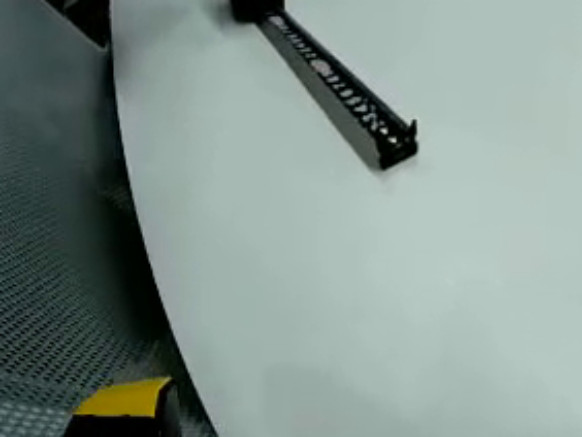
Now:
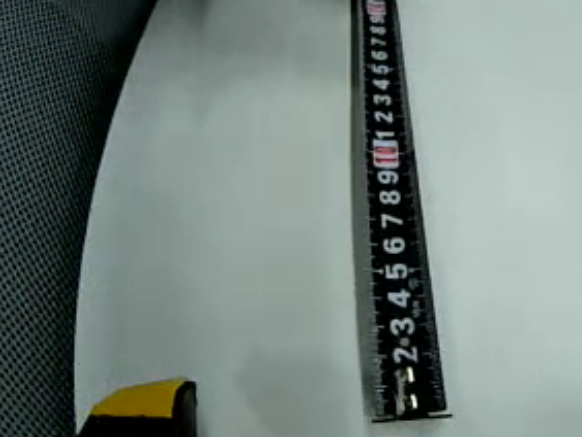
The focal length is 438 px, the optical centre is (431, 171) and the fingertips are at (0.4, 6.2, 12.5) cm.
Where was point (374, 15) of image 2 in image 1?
[281, 26]
